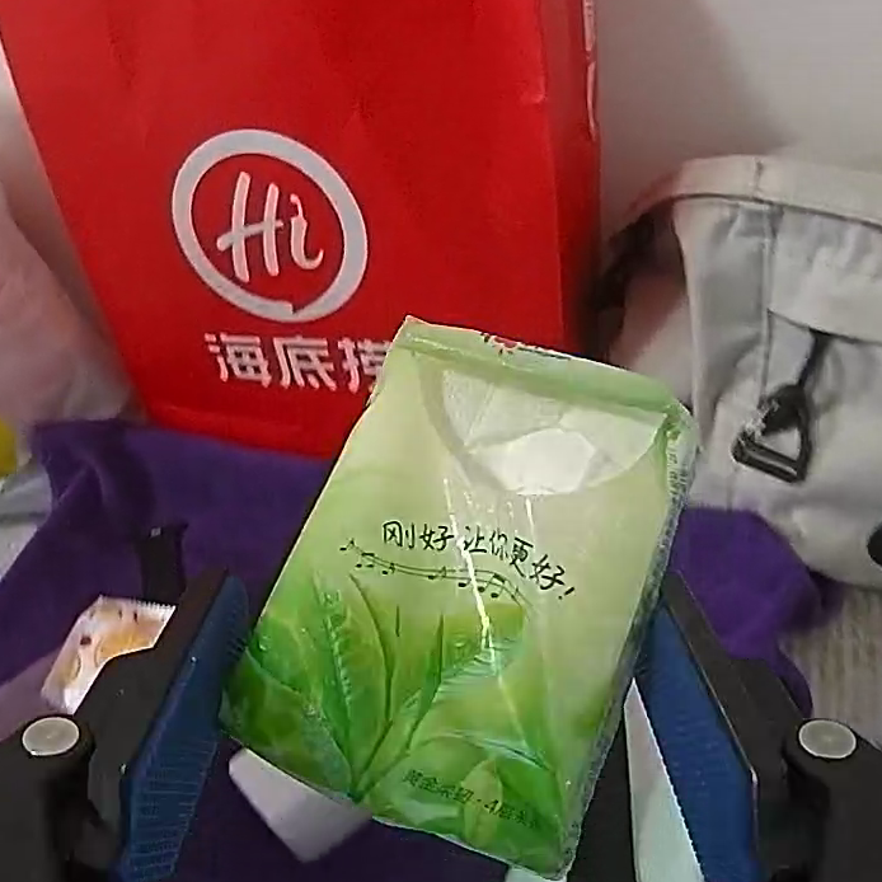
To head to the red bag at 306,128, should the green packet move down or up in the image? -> up
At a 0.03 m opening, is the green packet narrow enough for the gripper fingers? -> No
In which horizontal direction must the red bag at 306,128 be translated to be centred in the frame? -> right
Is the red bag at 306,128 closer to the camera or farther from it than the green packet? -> farther
